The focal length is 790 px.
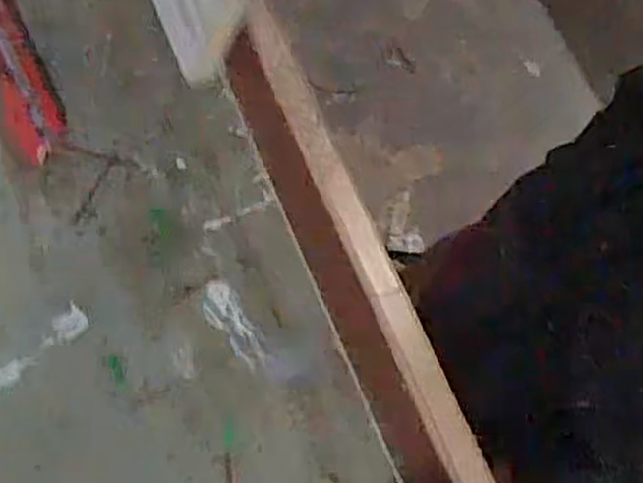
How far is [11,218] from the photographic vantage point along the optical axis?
0.501 m

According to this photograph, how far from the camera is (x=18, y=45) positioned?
543 mm

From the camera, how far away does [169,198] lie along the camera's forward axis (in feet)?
1.706

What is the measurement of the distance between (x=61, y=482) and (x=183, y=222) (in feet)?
0.576

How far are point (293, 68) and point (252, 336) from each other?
171 mm

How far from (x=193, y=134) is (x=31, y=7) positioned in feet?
0.510

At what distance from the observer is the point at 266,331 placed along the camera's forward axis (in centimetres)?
49.9

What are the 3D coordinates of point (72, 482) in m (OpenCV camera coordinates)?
(-0.149, 0.144, 0.466)

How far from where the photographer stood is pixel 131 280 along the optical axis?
1.660 feet

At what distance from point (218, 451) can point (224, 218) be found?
0.480 feet

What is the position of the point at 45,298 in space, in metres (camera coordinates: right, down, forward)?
(-0.177, 0.037, 0.497)

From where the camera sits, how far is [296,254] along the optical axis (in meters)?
0.508

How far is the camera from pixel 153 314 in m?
0.503

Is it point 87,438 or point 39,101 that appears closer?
point 87,438

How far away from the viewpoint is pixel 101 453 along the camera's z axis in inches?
18.66

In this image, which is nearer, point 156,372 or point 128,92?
point 156,372

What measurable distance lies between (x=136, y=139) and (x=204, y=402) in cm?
18.5

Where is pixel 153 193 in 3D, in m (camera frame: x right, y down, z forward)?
(-0.112, -0.032, 0.520)

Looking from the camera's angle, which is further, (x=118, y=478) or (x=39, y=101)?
(x=39, y=101)

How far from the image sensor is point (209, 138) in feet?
1.747

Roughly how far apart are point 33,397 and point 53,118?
189 millimetres
